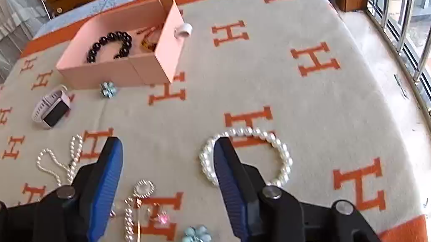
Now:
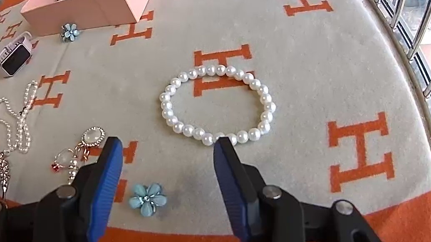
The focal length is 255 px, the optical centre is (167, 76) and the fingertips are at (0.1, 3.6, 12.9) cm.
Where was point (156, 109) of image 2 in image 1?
[196, 165]
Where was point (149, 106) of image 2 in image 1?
[190, 163]
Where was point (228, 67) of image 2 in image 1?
[254, 128]
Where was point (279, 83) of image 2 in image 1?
[295, 140]
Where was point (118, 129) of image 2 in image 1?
[165, 182]
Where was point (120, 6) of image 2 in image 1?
[155, 70]
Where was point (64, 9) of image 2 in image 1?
[102, 70]
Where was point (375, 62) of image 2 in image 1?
[373, 115]
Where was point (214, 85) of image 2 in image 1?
[243, 143]
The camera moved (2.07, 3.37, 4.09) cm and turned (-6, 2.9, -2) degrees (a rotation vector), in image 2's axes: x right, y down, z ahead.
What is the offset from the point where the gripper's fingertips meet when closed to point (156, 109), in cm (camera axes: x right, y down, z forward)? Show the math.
In image 1: (196, 165)
Lens distortion: too large to triangulate
Estimated depth ≈ 18.9 cm
Right of the camera = (x − centre x) × depth ÷ focal length = (156 − 167) × 18.9 ÷ 255 = -0.8 cm
Down from the camera = (y − centre y) × depth ÷ focal length = (109 − 76) × 18.9 ÷ 255 = 2.4 cm
From the fingertips = (right, down, depth) − fingertips = (-0.8, 2.4, 18.9) − (0.1, 3.6, 12.9) = (-0.9, -1.2, 6.0) cm
If I closed now, would that point be between the fingertips? no
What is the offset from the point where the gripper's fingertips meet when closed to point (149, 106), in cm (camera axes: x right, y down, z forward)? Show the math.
In image 1: (190, 163)
Lens distortion: too large to triangulate
Estimated depth ≈ 19.2 cm
Right of the camera = (x − centre x) × depth ÷ focal length = (149 − 167) × 19.2 ÷ 255 = -1.4 cm
Down from the camera = (y − centre y) × depth ÷ focal length = (106 − 76) × 19.2 ÷ 255 = 2.3 cm
From the fingertips = (right, down, depth) − fingertips = (-1.4, 2.3, 19.2) − (0.1, 3.6, 12.9) = (-1.5, -1.3, 6.3) cm
If I closed now, would that point be between the fingertips? no
